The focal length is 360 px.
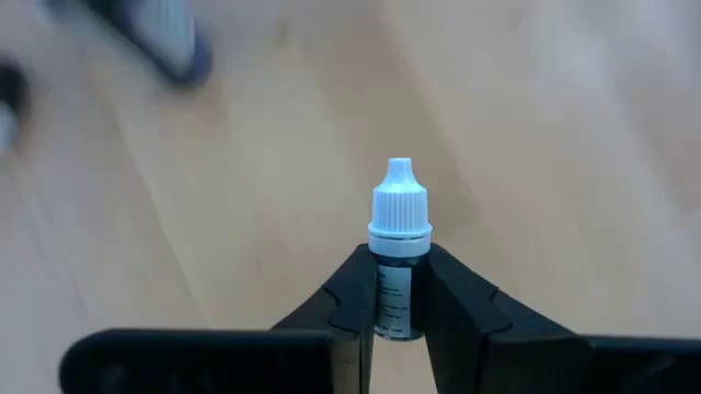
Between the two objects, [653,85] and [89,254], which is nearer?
[89,254]

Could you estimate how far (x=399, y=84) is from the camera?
17.1 cm

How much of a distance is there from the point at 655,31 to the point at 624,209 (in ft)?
0.310

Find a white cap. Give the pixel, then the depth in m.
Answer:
(399,208), 0.094 m

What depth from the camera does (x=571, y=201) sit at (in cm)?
17.1

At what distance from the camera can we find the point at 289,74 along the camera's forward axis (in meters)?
0.168

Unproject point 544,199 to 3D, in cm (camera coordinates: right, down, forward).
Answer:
(9.2, -0.1, 17.1)

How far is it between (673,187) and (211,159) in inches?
8.86

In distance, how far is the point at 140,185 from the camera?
0.161 m

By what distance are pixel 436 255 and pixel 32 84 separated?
19.4cm

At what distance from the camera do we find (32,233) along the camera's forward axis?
157 mm

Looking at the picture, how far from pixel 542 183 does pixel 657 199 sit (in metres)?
0.059

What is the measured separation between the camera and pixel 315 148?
16.6 centimetres

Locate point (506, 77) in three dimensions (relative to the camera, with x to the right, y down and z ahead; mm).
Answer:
(75, -61, 174)

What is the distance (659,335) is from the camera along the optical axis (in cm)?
16.8

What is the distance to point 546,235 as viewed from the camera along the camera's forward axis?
169mm
